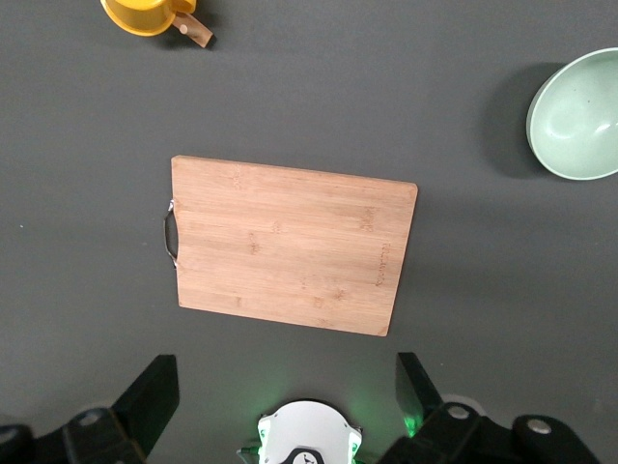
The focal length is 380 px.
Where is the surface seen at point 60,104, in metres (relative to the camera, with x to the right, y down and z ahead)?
(-0.342, -0.178, 0.504)

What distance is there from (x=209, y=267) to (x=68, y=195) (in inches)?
9.24

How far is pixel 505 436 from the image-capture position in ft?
0.331

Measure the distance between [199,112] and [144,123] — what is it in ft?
0.262

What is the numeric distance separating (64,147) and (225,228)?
0.837ft

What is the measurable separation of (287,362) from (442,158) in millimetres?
402

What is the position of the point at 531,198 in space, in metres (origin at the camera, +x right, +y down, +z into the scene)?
(0.287, -0.049, 0.486)

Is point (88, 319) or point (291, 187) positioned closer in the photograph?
point (291, 187)

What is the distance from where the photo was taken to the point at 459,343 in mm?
578

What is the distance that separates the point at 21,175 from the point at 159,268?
9.42 inches

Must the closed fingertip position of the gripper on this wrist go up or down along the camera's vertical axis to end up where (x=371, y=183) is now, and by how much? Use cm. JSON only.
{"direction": "up", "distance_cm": 13.1}

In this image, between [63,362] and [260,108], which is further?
[63,362]

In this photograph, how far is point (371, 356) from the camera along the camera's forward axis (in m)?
0.604

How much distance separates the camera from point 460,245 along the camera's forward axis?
0.519 metres

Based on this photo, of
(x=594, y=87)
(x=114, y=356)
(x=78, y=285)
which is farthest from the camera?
(x=114, y=356)

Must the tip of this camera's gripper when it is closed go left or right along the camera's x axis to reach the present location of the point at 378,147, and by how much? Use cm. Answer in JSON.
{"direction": "right", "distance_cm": 9.6}

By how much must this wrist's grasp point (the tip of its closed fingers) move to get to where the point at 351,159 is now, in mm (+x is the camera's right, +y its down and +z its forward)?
(63, -162, 327)

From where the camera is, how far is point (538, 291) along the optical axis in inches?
20.94

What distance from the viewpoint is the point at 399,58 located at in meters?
0.442

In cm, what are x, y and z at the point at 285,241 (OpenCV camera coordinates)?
(-3.8, 0.7, 53.1)

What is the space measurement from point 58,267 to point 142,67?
35.4 cm

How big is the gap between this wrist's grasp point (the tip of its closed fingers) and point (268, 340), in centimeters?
46.6

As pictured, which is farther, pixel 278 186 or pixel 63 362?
pixel 63 362

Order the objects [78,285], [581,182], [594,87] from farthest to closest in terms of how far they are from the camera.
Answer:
1. [78,285]
2. [581,182]
3. [594,87]

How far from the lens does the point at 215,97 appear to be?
0.480 m

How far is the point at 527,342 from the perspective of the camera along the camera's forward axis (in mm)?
564

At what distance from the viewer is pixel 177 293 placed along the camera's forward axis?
59.7cm
